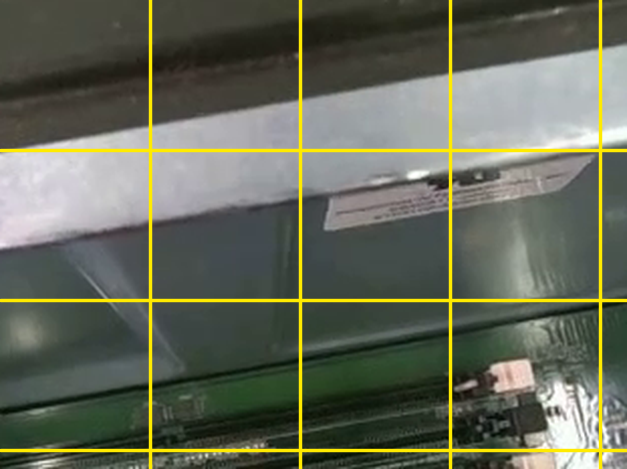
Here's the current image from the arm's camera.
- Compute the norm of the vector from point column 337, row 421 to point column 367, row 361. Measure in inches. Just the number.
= 0.7
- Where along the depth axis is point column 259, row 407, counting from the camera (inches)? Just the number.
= 7.6
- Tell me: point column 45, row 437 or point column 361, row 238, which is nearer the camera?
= point column 361, row 238
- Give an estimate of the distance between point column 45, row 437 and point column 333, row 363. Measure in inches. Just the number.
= 2.9
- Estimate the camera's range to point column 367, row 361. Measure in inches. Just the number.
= 7.8
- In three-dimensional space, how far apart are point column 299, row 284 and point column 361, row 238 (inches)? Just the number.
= 0.9
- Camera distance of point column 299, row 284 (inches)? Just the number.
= 5.0
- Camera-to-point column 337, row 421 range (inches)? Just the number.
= 7.6
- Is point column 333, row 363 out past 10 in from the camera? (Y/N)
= N
